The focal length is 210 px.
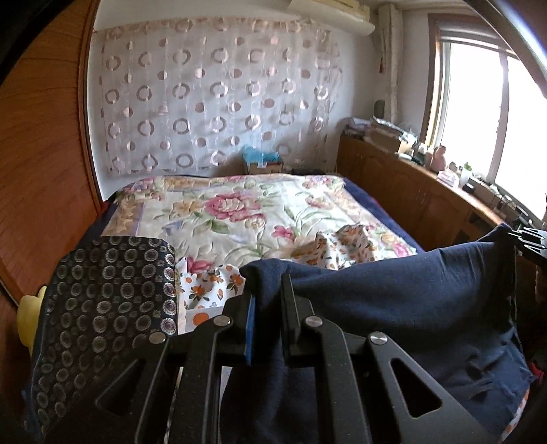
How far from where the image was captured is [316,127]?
182.3cm

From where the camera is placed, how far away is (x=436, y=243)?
3.671ft

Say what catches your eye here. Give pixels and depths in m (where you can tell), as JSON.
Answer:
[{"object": "bed", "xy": [239, 212], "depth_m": 0.916}, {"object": "rumpled orange-print sheet", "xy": [328, 244], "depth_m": 0.660}, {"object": "wooden wardrobe", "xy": [41, 171]}, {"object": "dark patterned pillow", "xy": [109, 297]}, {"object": "navy blue garment", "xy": [410, 307]}, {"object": "wooden cabinet", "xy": [427, 198], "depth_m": 1.160}]

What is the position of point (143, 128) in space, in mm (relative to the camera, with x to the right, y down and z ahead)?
(-1039, -849, 1395)

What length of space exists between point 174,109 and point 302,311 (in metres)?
1.828

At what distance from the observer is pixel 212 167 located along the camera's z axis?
5.816ft

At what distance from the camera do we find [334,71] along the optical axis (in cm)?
151.6

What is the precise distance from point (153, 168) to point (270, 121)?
1112 millimetres

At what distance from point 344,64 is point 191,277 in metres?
2.200

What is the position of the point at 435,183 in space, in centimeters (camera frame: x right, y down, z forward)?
(112.7, -31.4, 107.0)

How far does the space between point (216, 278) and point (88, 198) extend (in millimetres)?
752

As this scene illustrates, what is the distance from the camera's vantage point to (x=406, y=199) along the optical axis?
4.408ft

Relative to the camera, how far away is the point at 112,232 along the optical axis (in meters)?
0.661

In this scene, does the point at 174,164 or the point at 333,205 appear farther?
the point at 174,164

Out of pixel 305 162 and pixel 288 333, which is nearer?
pixel 288 333

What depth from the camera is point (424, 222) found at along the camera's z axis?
1.208 metres

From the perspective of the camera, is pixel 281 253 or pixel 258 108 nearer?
pixel 281 253

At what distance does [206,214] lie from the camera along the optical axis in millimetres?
877
